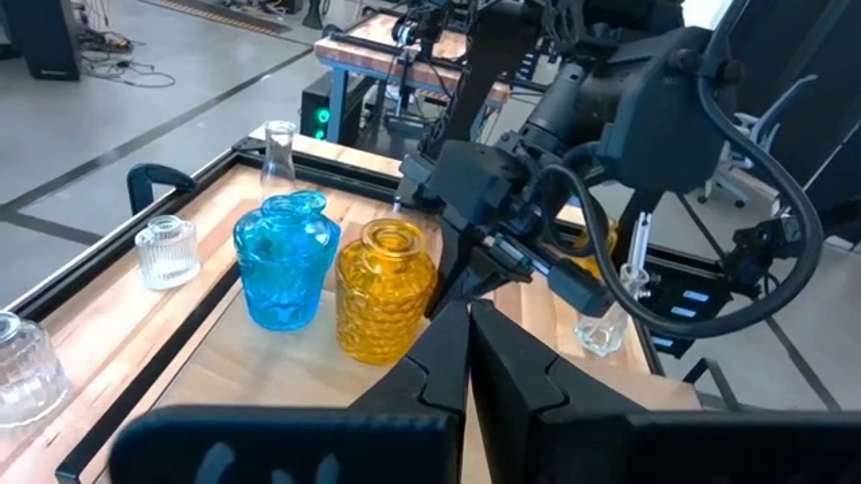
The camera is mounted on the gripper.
Prompt: The blue vase at (285, 235) — real length? Round it.
Response: It comes to about 10 centimetres.

Prompt: The yellow vase at (386, 270): how long? Round it.
Response: I'd guess 11 centimetres.

Prompt: teleop here, will the yellow vase at (386, 270) fit between the pads at 9 centimetres open?
Response: Yes

Prompt: Before I pick it up, is the blue vase at (285, 235) wider than 3 centimetres?
Response: Yes

